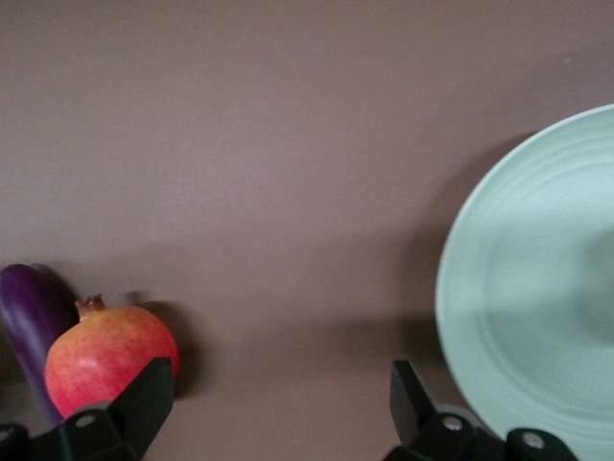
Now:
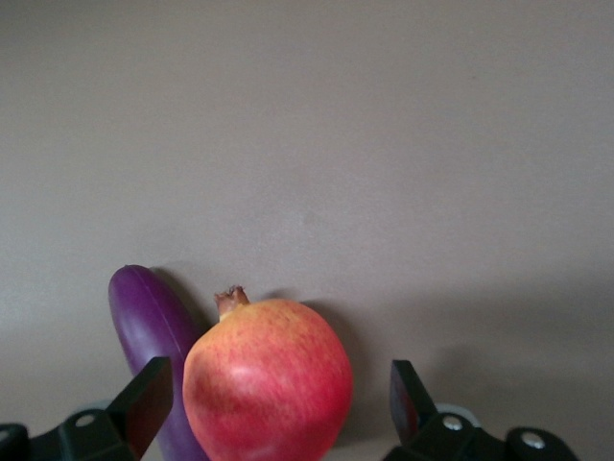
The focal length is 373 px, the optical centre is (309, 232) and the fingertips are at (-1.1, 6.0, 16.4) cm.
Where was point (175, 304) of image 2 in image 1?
[51, 300]
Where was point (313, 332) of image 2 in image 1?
[141, 336]
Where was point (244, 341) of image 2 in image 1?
[85, 345]
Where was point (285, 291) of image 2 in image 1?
[141, 292]
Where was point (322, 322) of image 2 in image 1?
[155, 324]
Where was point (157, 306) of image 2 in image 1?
[35, 303]
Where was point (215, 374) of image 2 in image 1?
[64, 366]
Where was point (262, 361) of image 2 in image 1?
[96, 359]
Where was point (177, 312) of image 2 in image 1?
[52, 306]
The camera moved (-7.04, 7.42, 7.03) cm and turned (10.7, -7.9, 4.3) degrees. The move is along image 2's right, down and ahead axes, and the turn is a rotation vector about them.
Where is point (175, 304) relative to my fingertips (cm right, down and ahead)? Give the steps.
Same point in image 1: (51, 300)
Lens distortion: small
Corrected for the turn = (51, 300) rotated by (-10.7, 7.9, -4.3) degrees = (117, 384)
Disparity in y = 384 - 304 = 80 px
Pixels from centre = 384 - 232 = 152 px
Depth = (focal length × move down - pixels from centre × move ahead) / disparity = (373 × 7.42 - 152 × 7.03) / 80 = (2767.66 - 1068.56) / 80 = 1699.1 / 80 = 21.2 cm
Right of the camera = (x - centre x) × depth / focal length = (175 - 309) × 21.2 / 373 = -7.6 cm
Down from the camera = (y - centre y) × depth / focal length = (304 - 232) × 21.2 / 373 = 4.1 cm
Offset = (right, down, depth) - fingertips = (-7.6, 4.1, 21.2) - (-1.1, 6.0, 16.4) = (-6.5, -1.9, 4.8) cm
Would closing now pinch that exact spot? no
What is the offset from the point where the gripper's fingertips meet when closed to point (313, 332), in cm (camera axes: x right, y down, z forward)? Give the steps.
Same point in image 1: (141, 336)
Lens distortion: small
Corrected for the turn = (141, 336) rotated by (-10.7, 7.9, -4.3) degrees = (201, 420)
Disparity in x = 201 - 313 = -112 px
Pixels from centre = 201 - 309 = -108 px
Depth = (focal length × move right - pixels from centre × move ahead) / disparity = (373 × (-7.04) - (-108) × 7.03) / (-112) = (-2625.92 - (-759.24)) / (-112) = -1866.68 / (-112) = 16.7 cm
Right of the camera = (x - centre x) × depth / focal length = (313 - 309) × 16.7 / 373 = 0.2 cm
Down from the camera = (y - centre y) × depth / focal length = (332 - 232) × 16.7 / 373 = 4.5 cm
Offset = (right, down, depth) - fingertips = (0.2, 4.5, 16.7) - (-1.1, 6.0, 16.4) = (1.3, -1.5, 0.3) cm
Would closing now pinch that exact spot? maybe
